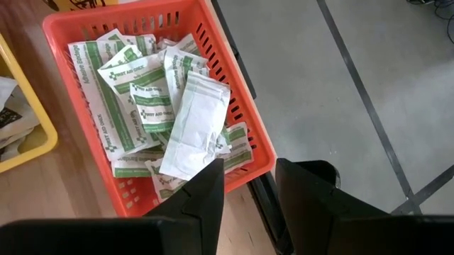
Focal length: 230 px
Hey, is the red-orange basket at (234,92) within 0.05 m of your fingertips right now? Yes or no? No.
